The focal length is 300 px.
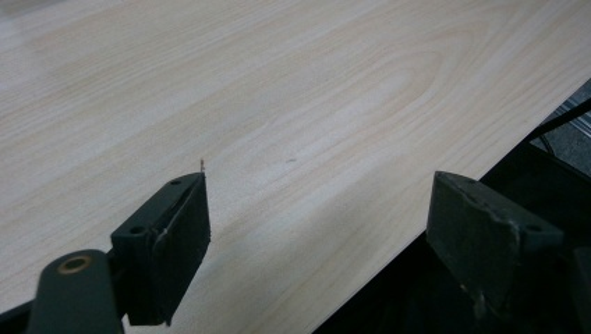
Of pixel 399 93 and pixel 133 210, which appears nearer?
pixel 133 210

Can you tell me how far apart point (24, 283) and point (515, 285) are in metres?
0.152

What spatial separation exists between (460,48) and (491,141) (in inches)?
2.43

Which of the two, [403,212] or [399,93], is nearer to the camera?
[403,212]

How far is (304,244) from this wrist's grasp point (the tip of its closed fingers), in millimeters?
26

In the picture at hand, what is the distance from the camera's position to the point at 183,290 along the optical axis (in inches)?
3.00

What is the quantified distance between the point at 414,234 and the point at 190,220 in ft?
0.308

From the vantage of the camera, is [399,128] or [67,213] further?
[399,128]

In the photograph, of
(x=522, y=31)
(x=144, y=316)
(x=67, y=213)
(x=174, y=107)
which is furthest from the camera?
(x=522, y=31)

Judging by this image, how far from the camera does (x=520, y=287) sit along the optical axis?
2.54 inches

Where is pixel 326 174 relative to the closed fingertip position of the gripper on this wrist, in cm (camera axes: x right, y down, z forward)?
(0.4, -0.4, 2.3)

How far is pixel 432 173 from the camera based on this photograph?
0.141 metres

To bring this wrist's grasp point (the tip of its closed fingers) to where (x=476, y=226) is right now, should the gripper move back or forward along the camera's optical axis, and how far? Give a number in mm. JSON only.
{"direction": "back", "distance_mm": 39}

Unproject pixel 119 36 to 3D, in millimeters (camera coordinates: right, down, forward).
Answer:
(-92, -68, 157)

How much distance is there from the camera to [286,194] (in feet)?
0.429

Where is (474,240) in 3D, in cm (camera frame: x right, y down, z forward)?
(4.5, 1.8, 7.5)

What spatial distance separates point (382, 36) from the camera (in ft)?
0.568

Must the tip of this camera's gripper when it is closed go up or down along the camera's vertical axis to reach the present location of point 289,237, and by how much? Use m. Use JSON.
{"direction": "down", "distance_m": 0.021}

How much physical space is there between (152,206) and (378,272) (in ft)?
0.296

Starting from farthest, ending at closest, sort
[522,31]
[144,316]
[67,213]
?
1. [522,31]
2. [67,213]
3. [144,316]

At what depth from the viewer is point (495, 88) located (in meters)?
0.166

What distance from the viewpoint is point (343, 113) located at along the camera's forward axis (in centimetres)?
15.0

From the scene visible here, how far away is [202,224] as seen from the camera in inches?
3.54

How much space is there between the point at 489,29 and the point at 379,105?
97 millimetres

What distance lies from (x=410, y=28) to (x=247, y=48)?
0.318 feet

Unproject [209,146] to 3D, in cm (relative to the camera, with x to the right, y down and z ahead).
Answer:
(-3.9, -0.9, 13.6)

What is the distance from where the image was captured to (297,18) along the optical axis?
0.173 meters
